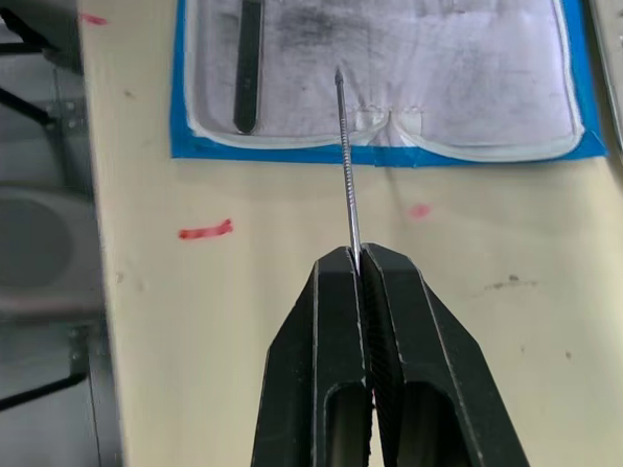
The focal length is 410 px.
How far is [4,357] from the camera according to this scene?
0.77 m

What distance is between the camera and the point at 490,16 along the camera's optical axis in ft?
0.61

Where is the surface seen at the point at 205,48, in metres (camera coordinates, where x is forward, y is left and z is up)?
(0.165, 0.043, 0.075)

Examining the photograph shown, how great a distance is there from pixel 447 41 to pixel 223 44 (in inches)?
3.90

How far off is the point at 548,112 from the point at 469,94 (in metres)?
0.04

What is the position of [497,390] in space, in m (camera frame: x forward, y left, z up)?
(0.059, -0.027, -0.023)

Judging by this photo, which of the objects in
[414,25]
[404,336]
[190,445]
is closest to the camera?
[404,336]

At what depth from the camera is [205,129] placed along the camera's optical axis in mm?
159

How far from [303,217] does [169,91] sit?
74 mm

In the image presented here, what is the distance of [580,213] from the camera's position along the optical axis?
0.611ft

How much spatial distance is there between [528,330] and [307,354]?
0.489 ft

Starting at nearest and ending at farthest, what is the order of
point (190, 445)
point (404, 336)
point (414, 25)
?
point (404, 336) → point (190, 445) → point (414, 25)

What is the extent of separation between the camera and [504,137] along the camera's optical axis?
0.581 feet

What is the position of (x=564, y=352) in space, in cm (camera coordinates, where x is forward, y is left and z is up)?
(17.7, -11.2, -5.3)

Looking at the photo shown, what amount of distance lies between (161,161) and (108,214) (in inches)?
1.12

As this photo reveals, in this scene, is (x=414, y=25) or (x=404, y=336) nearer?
(x=404, y=336)

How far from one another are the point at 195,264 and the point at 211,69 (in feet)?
0.26

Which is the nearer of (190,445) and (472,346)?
(472,346)

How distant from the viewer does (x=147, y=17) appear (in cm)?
16.8

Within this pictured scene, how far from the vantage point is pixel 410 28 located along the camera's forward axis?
181mm

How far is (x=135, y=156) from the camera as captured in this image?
0.16m

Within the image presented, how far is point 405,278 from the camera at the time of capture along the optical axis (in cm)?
7.4

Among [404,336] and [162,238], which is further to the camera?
[162,238]
